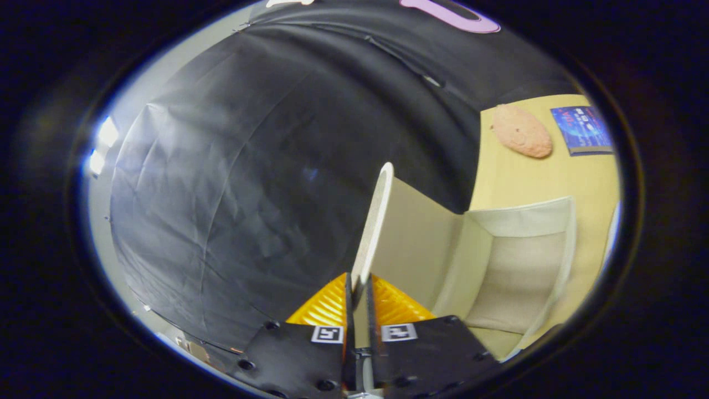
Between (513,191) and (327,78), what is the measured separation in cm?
69.6

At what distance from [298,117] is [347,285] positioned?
1.763ft

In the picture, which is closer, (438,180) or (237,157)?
(237,157)

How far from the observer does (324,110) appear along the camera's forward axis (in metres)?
0.479

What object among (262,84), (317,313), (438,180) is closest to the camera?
(317,313)

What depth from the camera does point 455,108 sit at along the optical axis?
0.611 m

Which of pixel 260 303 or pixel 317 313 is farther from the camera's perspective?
pixel 260 303

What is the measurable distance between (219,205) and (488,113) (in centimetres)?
100.5

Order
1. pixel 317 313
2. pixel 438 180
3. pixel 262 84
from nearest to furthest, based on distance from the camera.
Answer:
1. pixel 317 313
2. pixel 262 84
3. pixel 438 180

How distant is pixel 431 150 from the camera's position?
0.615 metres

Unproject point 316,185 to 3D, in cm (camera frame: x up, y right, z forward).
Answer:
(7.1, -12.4, 51.4)

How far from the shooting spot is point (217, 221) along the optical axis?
421mm

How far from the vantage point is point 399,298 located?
0.329 ft

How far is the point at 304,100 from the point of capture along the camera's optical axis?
1.502 feet

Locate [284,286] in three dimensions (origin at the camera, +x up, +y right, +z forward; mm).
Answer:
(-292, -236, 497)

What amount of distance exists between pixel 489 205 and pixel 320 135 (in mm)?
553

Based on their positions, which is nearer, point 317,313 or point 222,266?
point 317,313

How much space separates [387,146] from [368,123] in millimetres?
107

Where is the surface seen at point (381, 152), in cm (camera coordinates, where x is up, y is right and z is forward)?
(20.1, 7.3, 55.6)

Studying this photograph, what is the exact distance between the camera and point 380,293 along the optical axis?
0.109 m

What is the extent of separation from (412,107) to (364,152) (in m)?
0.297

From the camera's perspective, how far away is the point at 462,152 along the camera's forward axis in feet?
2.111

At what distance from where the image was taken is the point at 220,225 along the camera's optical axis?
42.3 cm
